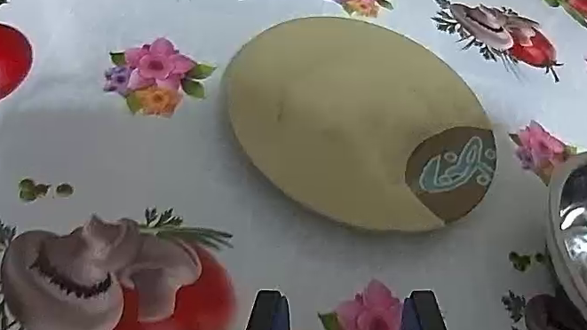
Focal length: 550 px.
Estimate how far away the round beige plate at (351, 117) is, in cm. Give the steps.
Actual size ≈ 14.9 cm
Opposite edges: (232, 60), (487, 187)
Apparent size = √((487 - 232)² + (187 - 60)²) = 285 px
Depth = focal length × actual size / apparent size = 550 × 14.9 / 285 = 28.8 cm
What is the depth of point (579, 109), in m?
0.39
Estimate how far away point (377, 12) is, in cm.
37.5
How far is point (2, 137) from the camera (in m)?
0.23
